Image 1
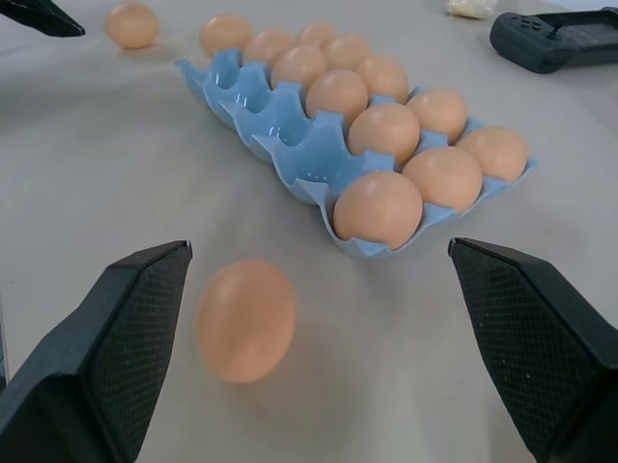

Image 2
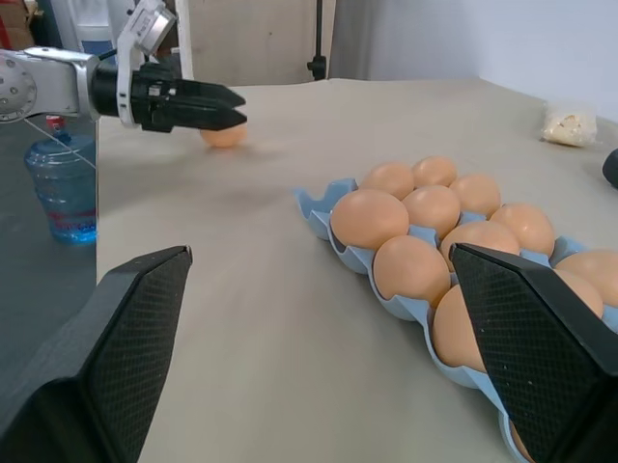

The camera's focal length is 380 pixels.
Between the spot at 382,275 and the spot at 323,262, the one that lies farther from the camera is the spot at 323,262.
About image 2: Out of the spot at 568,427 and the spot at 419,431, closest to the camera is the spot at 568,427.
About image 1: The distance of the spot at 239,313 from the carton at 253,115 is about 15.9 cm.
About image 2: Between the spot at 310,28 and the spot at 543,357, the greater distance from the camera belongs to the spot at 310,28.
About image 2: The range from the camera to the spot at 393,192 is 28.7 cm.
